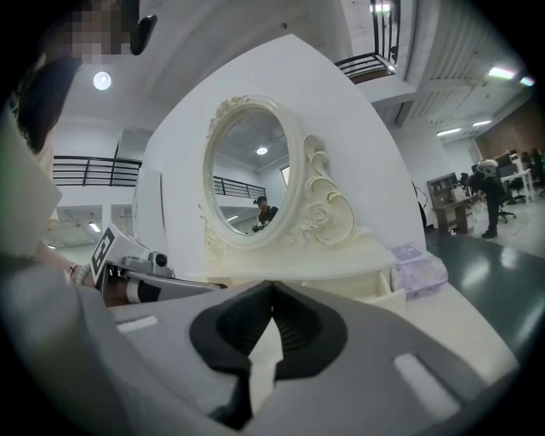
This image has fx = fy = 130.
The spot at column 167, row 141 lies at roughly 109.6 centimeters from the camera.
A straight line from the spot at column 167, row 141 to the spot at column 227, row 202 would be 138.4 centimeters long.
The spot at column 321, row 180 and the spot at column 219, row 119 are 59.2 centimeters apart.
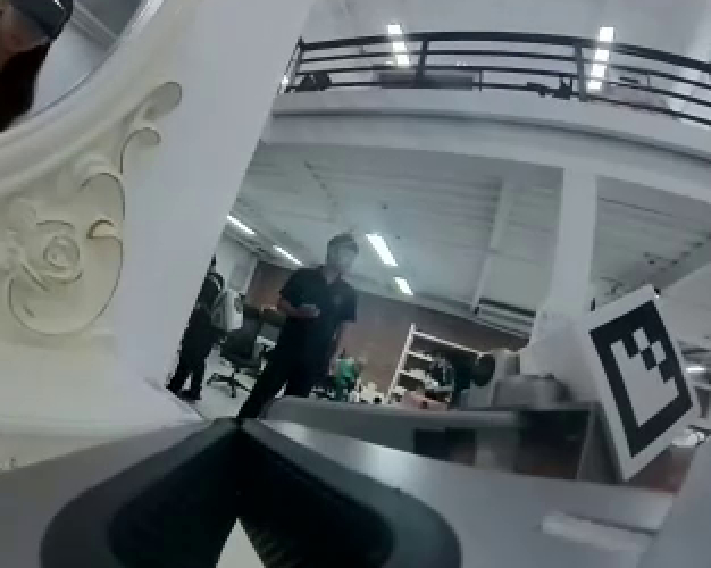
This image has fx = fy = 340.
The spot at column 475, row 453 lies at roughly 13.4 centimeters from the camera.
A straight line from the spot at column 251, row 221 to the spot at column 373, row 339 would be 245.5 centimeters long.
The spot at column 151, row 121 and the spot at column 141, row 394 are 29.3 centimeters apart.
